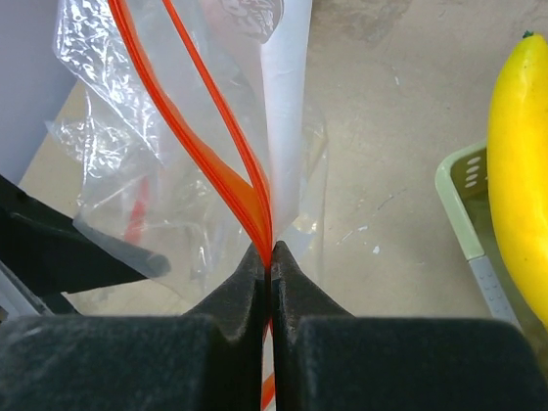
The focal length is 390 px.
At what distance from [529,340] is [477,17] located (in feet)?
0.889

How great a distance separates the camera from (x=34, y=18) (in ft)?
1.658

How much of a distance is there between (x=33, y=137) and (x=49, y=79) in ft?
0.289

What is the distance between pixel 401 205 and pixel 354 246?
0.172 feet

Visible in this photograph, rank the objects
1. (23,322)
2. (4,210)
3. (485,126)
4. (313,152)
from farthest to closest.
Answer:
(313,152)
(485,126)
(4,210)
(23,322)

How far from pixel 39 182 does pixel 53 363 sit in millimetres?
583

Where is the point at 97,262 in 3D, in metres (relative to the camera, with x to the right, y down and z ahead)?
(-0.093, 0.030, 0.201)

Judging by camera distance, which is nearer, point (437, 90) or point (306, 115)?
point (437, 90)

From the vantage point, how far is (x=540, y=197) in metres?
0.190

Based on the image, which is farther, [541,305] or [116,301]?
[116,301]

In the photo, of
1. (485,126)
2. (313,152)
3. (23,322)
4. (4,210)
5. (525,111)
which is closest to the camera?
(23,322)

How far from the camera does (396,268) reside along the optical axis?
0.317 metres

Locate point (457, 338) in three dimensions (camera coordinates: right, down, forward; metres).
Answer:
(0.016, 0.012, 0.033)

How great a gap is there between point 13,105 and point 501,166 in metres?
0.593

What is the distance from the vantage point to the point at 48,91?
1.820ft

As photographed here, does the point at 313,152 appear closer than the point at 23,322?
No

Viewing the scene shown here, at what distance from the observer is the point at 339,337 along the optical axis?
33 millimetres

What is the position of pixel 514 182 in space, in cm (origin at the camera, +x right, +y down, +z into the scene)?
(12.3, -1.2, 19.5)

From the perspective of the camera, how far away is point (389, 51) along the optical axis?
1.194 ft

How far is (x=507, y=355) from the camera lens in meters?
0.033

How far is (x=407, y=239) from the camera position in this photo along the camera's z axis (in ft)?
1.046

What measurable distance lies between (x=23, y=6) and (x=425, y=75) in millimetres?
502

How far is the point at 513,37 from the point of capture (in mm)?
323
